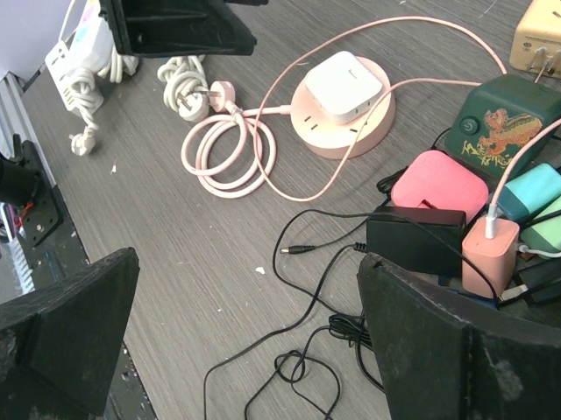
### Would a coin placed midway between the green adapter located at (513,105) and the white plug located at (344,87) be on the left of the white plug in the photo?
No.

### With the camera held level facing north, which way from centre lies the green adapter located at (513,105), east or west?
East.

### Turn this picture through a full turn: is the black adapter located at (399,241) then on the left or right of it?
Right.

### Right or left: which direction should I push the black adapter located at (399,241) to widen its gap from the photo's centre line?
Right.

